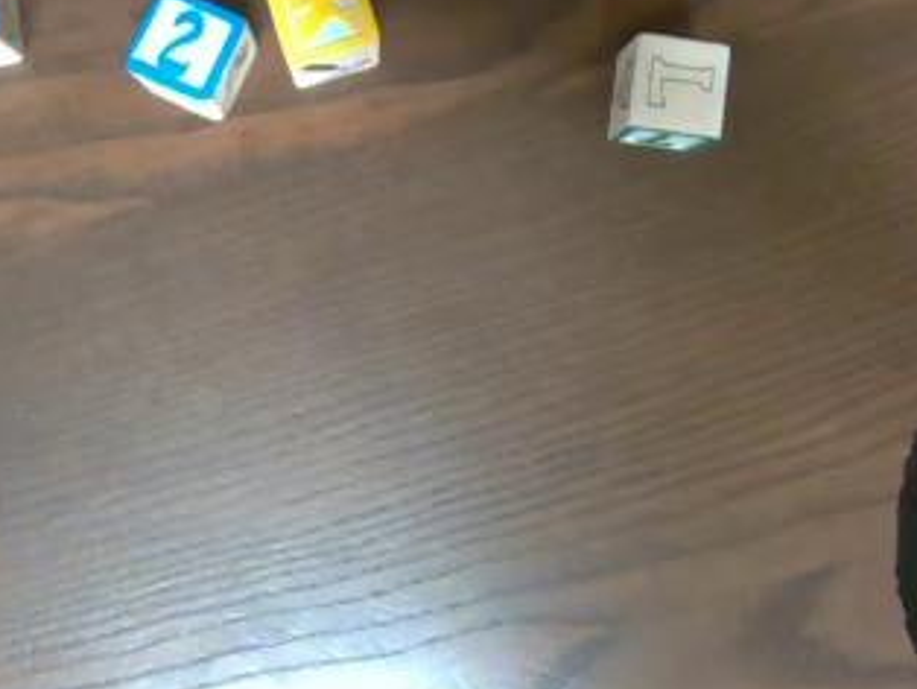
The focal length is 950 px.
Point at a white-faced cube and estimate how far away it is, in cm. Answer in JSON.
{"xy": [673, 71], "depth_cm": 30.1}
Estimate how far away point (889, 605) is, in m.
0.323
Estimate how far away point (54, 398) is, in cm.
31.6
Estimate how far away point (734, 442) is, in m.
0.325
